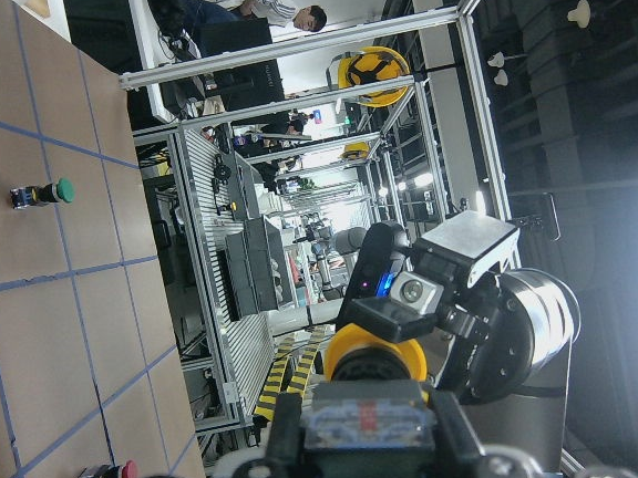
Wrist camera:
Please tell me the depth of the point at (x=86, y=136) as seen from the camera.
1080 mm
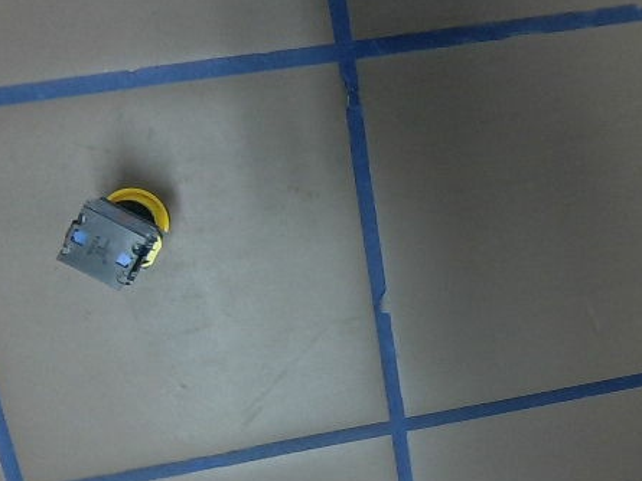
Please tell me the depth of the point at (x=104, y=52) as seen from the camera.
379 mm
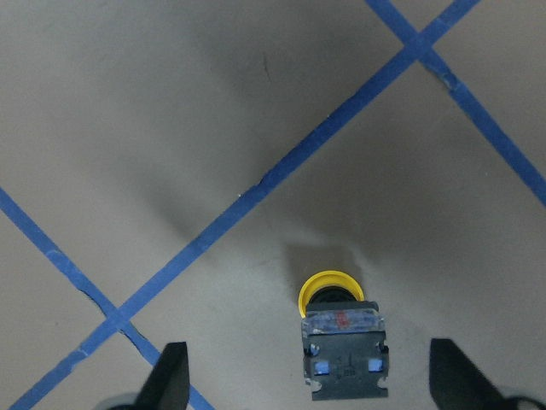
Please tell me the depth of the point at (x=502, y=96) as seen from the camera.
224 mm
